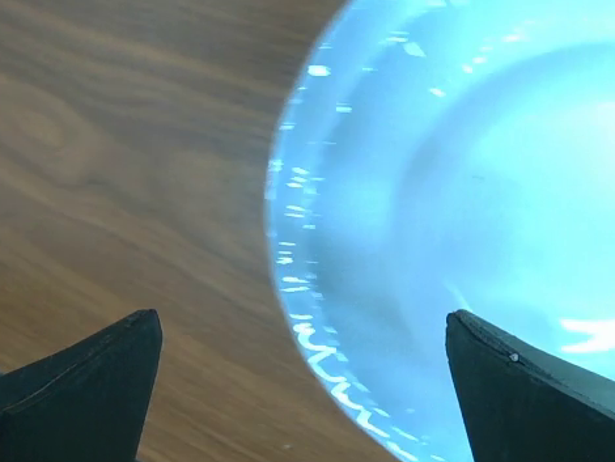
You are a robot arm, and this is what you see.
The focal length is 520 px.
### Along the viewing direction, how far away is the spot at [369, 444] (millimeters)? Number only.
250

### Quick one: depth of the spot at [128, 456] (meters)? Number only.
0.120

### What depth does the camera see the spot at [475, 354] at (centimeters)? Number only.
12.2

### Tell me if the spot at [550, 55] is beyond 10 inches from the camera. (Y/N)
N

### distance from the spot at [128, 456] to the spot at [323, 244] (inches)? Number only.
3.8

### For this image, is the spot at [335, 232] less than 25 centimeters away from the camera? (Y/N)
Y

